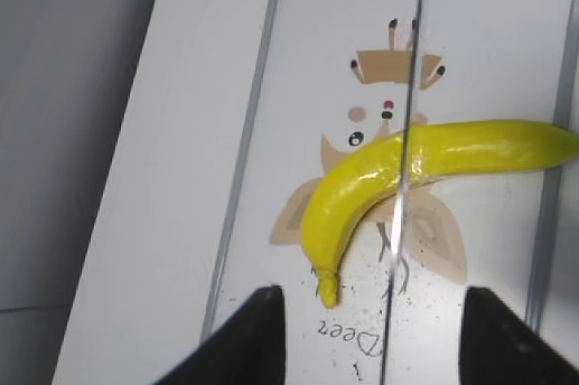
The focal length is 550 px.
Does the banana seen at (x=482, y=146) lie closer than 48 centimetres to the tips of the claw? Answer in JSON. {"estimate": true}
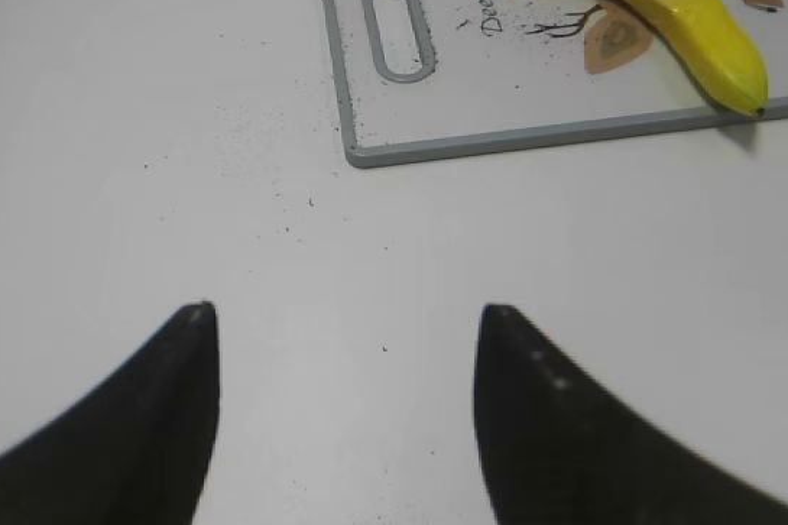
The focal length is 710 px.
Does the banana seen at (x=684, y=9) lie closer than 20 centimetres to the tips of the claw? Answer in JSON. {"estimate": false}
